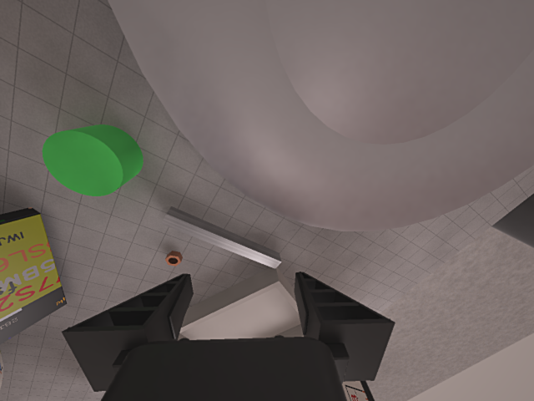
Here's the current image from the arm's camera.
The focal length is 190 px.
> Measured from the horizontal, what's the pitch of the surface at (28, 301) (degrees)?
59 deg
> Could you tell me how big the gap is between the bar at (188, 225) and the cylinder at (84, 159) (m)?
0.026 m
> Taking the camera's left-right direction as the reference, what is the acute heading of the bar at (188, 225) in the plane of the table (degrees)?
34 deg
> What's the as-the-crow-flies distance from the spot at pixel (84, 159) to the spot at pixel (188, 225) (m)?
0.059 m
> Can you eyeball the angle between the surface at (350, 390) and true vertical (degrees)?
0 deg
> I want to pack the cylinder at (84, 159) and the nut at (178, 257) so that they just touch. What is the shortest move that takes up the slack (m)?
0.058 m
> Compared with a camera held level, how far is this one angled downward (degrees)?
61 deg
